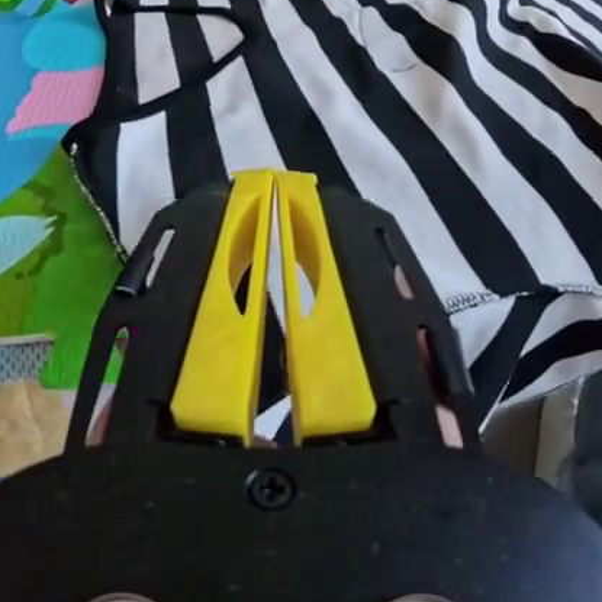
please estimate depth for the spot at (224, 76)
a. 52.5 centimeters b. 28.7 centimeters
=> b.
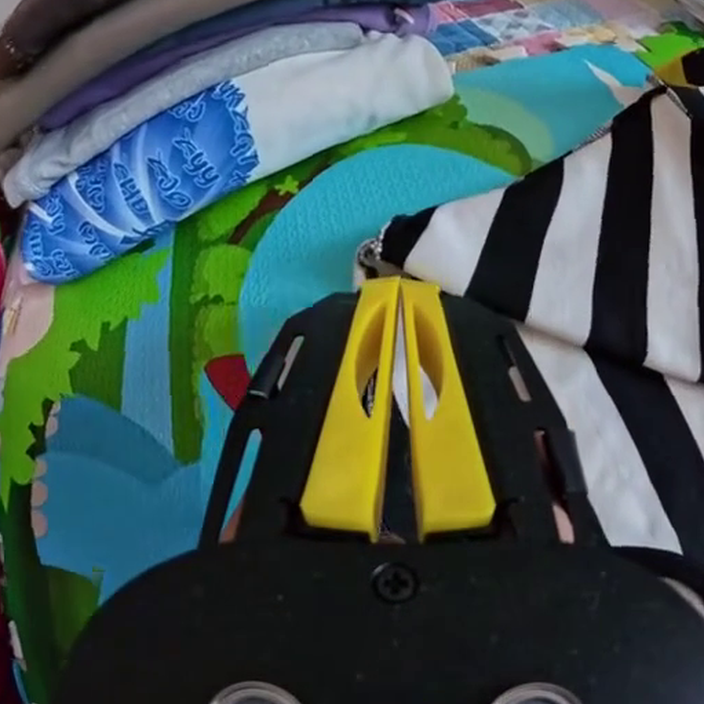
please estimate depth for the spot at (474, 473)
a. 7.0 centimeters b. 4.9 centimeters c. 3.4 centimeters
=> a.
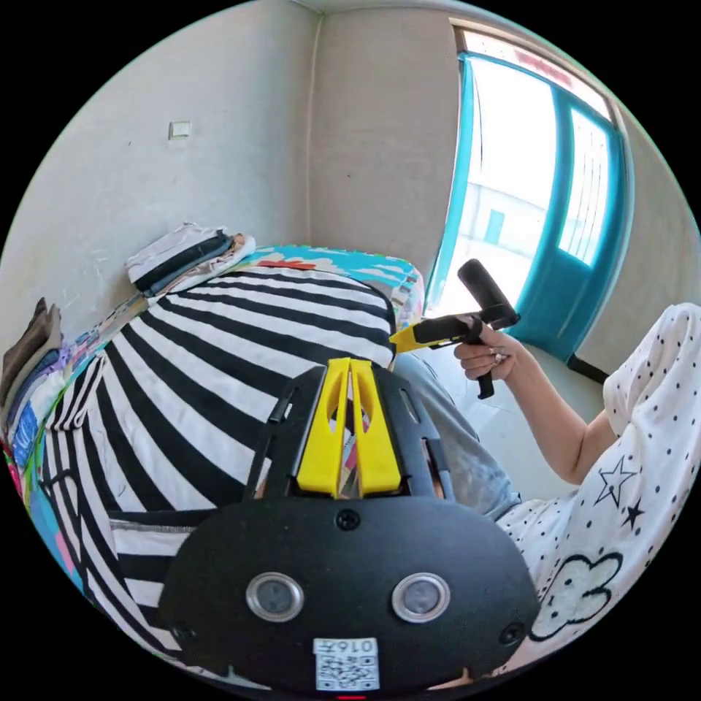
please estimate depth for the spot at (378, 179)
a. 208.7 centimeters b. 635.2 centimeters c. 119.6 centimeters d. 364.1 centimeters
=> c.
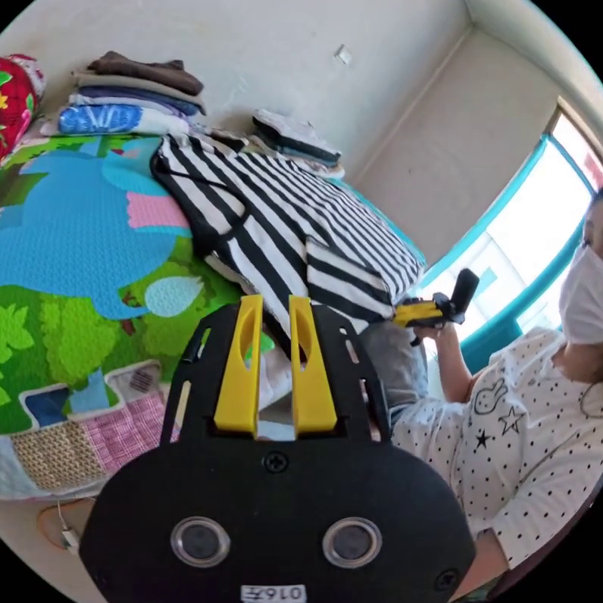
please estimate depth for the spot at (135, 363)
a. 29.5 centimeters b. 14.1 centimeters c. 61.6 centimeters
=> b.
